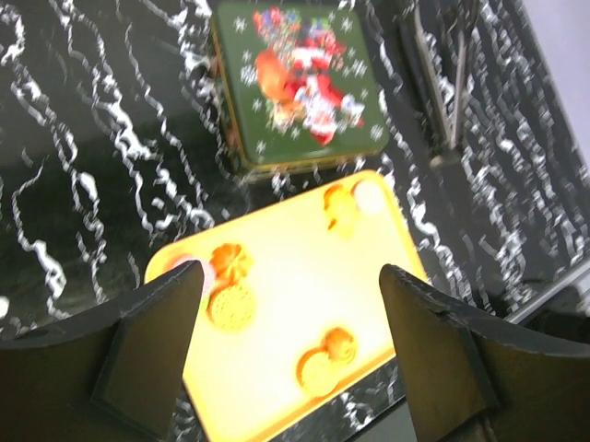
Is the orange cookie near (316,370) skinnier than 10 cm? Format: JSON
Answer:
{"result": true}
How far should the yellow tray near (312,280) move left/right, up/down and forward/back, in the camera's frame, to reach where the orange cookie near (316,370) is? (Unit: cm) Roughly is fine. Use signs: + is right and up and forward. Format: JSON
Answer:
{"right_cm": 0, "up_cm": -10, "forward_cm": -2}
